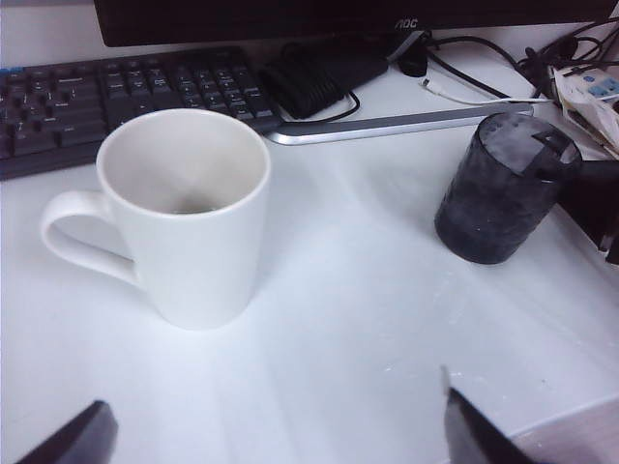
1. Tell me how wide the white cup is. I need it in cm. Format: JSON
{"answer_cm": 10.2}
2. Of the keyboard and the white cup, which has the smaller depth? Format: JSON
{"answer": "white cup"}
